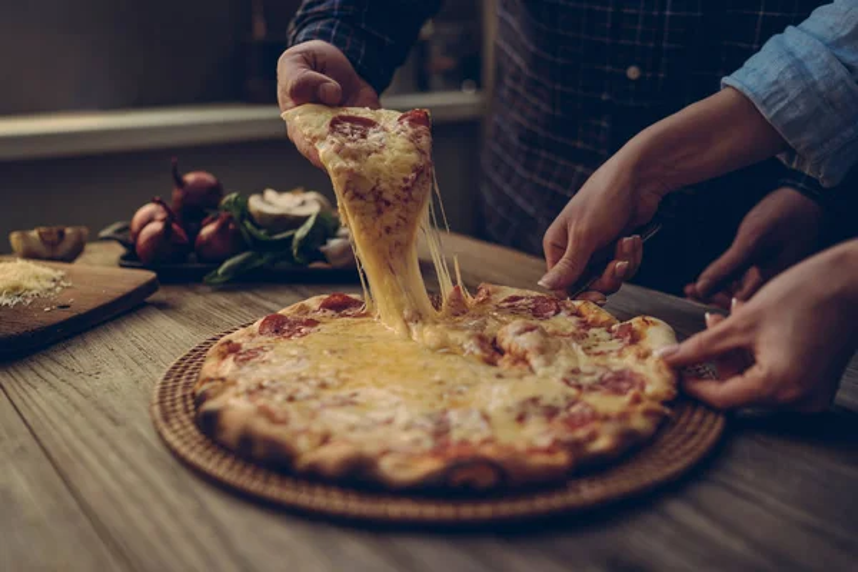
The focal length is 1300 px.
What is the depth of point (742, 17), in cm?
128.5
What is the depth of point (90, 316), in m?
1.120
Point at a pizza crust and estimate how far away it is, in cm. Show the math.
Pixel: (461, 454)
Edge pixels: (199, 415), (671, 398)
Span in the image = √((671 - 199)² + (415 - 398)²) = 472 px
Physical span ≈ 30.0 cm
Distance from the camera = focal length · physical span / span in the image = 1300 · 30.0 / 472 = 82.6 cm
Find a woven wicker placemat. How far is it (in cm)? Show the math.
Pixel: (426, 509)
Edge pixels: (165, 441), (701, 458)
Span in the image = √((701 - 165)² + (458 - 441)²) = 536 px
Physical span ≈ 33.3 cm
Distance from the camera = focal length · physical span / span in the image = 1300 · 33.3 / 536 = 80.8 cm
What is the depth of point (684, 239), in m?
1.418
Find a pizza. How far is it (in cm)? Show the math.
Pixel: (426, 349)
Edge pixels: (225, 336), (654, 426)
Span in the image = √((654 - 225)² + (426 - 336)²) = 438 px
Physical span ≈ 31.3 cm
Distance from the camera = focal length · physical span / span in the image = 1300 · 31.3 / 438 = 92.9 cm
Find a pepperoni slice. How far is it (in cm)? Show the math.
Pixel: (612, 383)
Edge pixels: (565, 383), (642, 381)
Span in the image = √((642 - 565)² + (383 - 381)²) = 77 px
Physical span ≈ 5.4 cm
Distance from the camera = focal length · physical span / span in the image = 1300 · 5.4 / 77 = 91.2 cm
